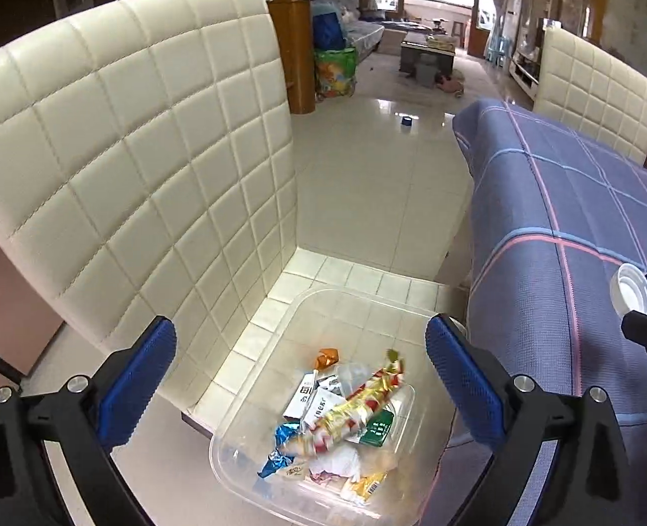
<question>Who's farther from the camera here, the cream quilted chair at [126, 140] or pixel [293, 177]?</question>
<answer>pixel [293, 177]</answer>
<question>As seen in the photo, which lies farther from the camera: pixel [172, 264] or pixel [132, 257]?</question>
<answer>pixel [172, 264]</answer>
<question>How far into the scene is pixel [425, 24], counting from the camera? [centimeters] Number only.</question>
<answer>404.7</answer>
<question>How far does the camera sit from pixel [416, 216]? [centimeters] Number only.</question>
<answer>139.9</answer>
<question>Along the viewing direction, how far away is pixel [372, 234]? [centimeters] Number only.</question>
<answer>131.7</answer>
<question>Please tell me the depth of pixel [344, 79] as seen from the camera. [centimeters] Number only.</question>
<answer>222.1</answer>
<question>Checking: how far is pixel [293, 177] from the cream quilted chair at [126, 140]? [centimeters] Number only.</question>
<answer>30.1</answer>
